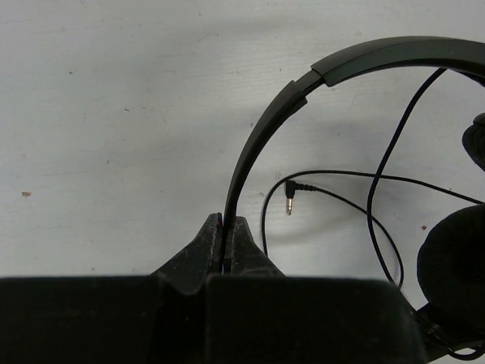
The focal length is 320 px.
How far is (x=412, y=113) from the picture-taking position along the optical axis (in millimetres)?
249

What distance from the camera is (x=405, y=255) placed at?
272 millimetres

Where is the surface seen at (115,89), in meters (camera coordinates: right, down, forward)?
(-0.095, -0.069, 0.236)

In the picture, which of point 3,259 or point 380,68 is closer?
point 380,68

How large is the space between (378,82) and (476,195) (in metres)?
0.128

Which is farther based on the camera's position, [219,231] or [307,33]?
[307,33]

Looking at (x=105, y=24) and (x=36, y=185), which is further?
(x=36, y=185)

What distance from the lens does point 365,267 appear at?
0.894ft

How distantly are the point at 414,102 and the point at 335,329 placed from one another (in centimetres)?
26.0

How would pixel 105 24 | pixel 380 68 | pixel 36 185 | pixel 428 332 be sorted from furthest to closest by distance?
pixel 36 185, pixel 105 24, pixel 428 332, pixel 380 68

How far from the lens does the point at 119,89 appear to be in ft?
0.775

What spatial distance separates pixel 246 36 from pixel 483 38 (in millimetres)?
178

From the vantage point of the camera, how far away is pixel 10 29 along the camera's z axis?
22.5 centimetres

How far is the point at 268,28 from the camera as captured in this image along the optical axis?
0.232m

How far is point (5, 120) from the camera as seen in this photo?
23.7 cm

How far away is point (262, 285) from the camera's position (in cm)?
3.4

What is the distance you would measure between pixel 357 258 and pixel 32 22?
308 millimetres

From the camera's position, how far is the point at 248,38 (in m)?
0.233

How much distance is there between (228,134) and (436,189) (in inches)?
6.93

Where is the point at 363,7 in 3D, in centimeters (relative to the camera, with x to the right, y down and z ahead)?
(8.8, -12.7, 23.2)

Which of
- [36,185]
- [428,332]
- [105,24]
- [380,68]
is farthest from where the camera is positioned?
[36,185]

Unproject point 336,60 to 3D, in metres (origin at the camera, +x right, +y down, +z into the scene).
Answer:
(0.030, -0.039, 0.102)

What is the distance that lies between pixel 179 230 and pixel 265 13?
0.581 ft
